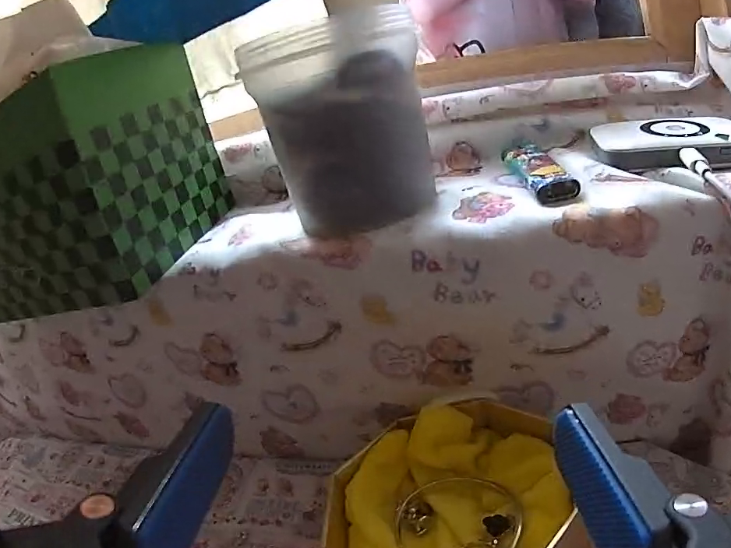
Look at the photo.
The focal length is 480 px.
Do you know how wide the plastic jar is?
around 75 mm
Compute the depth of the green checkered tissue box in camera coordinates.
around 193 mm
